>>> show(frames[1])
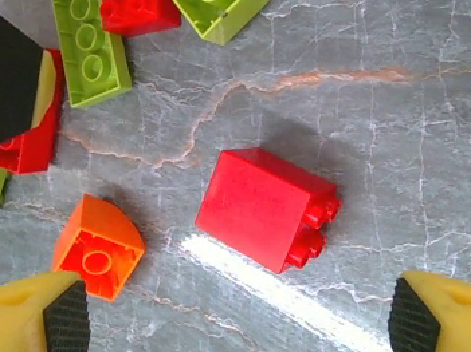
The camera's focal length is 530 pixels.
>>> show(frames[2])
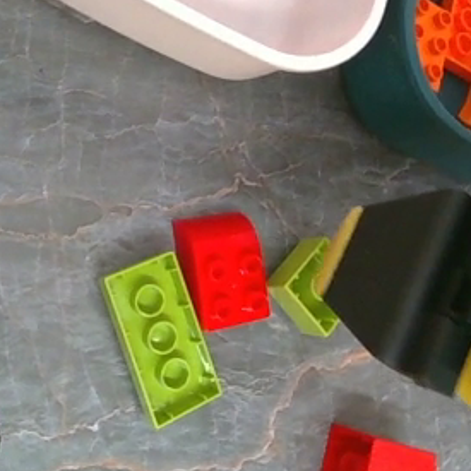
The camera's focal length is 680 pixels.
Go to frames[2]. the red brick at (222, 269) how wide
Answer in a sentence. A grasp on the red brick at (222, 269) requires a jaw opening of about 3.5 cm.
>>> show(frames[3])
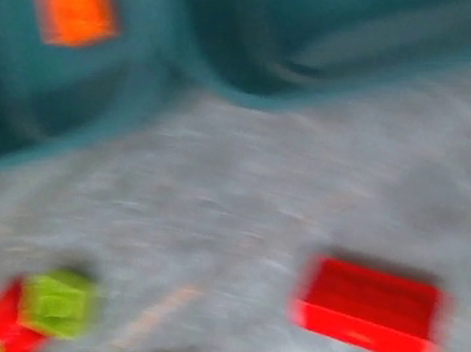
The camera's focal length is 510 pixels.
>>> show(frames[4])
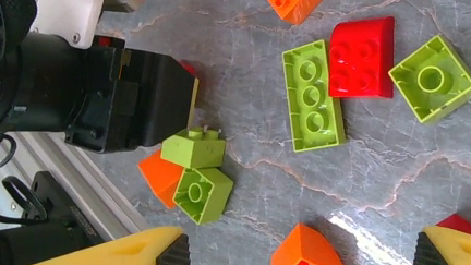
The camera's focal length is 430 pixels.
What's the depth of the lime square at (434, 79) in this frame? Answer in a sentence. The distance from the camera to the lime square at (434, 79) comes out to 21.2 cm.
